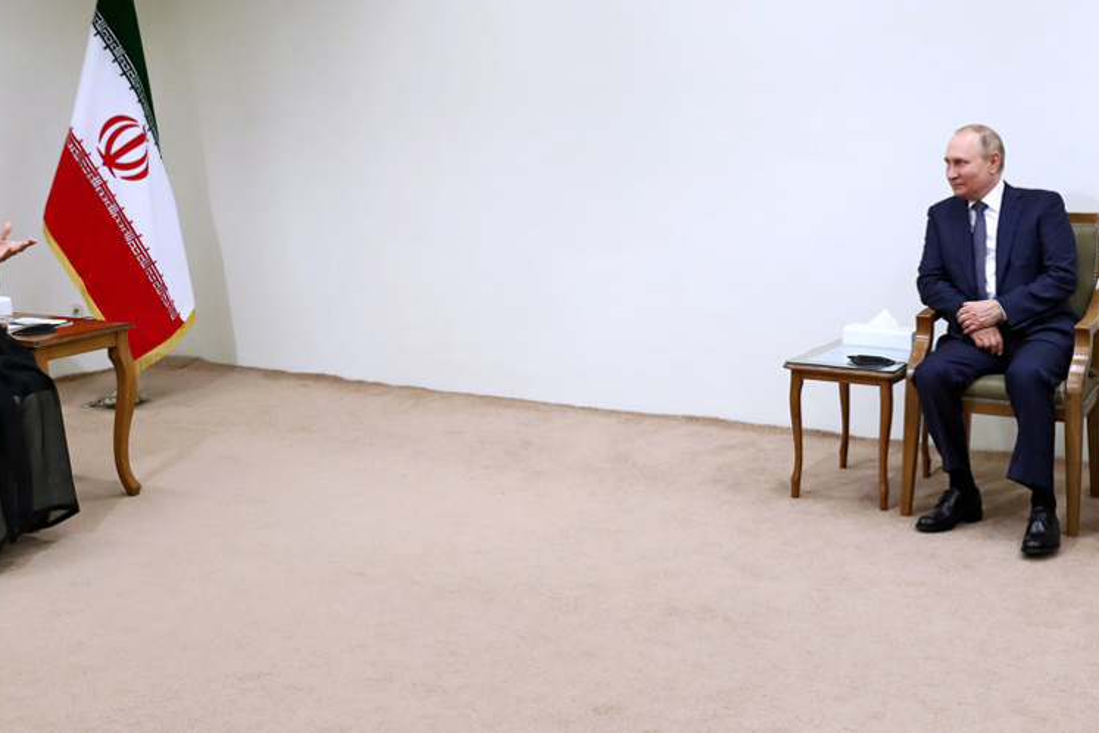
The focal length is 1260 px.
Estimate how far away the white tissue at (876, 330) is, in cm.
430.9
